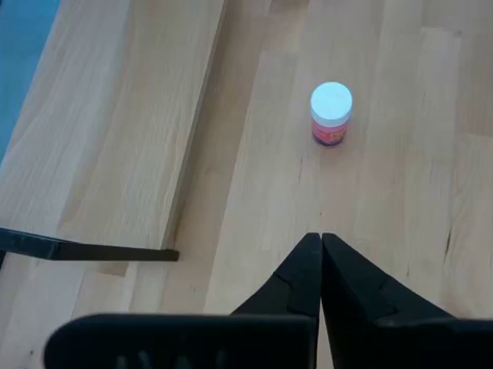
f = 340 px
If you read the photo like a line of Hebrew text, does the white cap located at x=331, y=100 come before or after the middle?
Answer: before
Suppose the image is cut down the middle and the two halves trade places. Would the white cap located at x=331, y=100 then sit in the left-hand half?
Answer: yes
